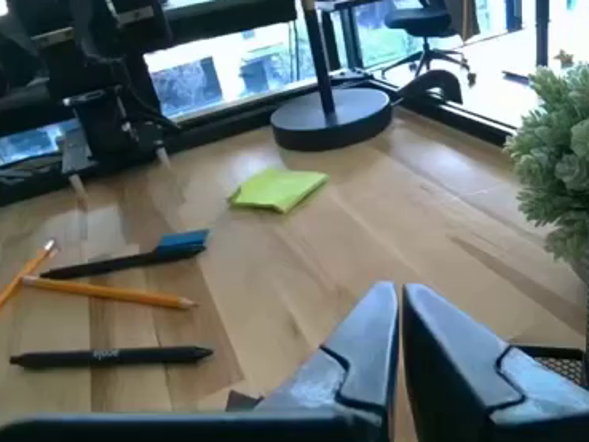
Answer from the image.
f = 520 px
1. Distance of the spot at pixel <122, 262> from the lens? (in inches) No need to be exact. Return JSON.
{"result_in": 18}
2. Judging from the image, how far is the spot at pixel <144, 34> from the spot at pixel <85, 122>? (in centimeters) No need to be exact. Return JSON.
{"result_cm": 19}
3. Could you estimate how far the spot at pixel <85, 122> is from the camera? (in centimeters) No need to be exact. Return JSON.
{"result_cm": 66}
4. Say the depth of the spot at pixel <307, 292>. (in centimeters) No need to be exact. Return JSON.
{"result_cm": 38}
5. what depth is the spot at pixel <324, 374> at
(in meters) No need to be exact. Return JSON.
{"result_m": 0.07}
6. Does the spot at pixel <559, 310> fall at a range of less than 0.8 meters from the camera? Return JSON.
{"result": true}
